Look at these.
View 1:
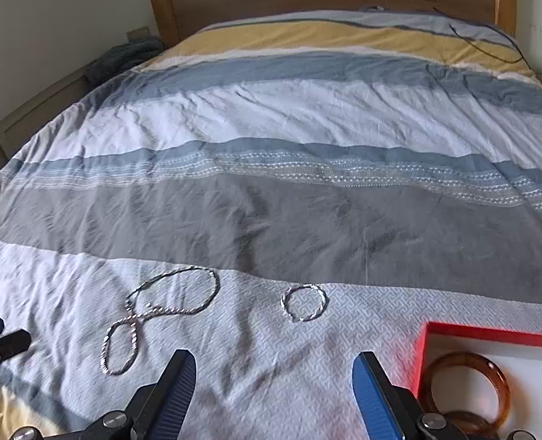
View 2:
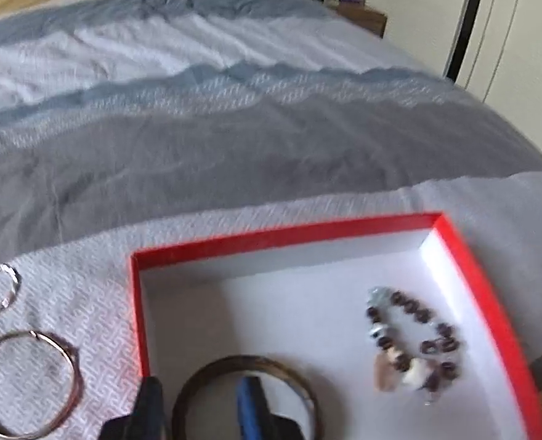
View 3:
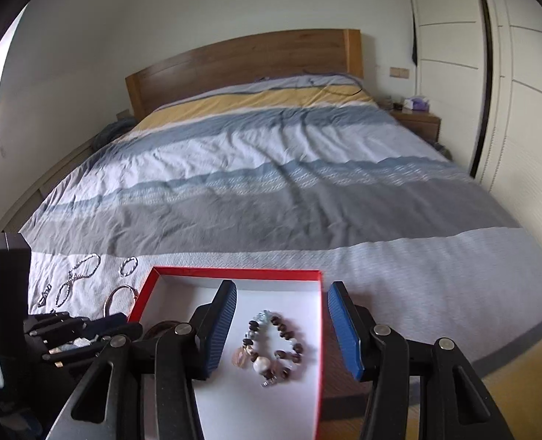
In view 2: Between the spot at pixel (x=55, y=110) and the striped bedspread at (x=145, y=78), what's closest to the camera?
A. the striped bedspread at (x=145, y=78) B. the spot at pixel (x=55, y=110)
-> B
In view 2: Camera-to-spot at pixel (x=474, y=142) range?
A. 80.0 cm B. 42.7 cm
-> B
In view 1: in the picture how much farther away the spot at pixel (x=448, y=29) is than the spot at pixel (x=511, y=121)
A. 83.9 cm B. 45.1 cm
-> B
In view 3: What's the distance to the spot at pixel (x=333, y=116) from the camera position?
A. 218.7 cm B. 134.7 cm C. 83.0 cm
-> C
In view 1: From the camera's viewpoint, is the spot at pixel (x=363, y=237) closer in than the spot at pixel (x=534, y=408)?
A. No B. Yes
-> A
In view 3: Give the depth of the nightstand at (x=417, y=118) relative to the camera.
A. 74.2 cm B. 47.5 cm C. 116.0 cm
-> C
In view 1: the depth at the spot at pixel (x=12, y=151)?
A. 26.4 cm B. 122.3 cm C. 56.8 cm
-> B
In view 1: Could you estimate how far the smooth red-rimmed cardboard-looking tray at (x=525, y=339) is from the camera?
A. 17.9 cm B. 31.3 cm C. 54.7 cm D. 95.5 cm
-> A
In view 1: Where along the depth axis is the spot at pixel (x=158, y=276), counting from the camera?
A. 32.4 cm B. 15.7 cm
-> A
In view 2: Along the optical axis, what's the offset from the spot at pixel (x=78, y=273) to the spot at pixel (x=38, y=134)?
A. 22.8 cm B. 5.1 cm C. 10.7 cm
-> C
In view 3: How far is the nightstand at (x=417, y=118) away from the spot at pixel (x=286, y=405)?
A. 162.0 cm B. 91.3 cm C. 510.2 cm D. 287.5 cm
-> A
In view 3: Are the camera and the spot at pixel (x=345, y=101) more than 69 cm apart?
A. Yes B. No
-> A
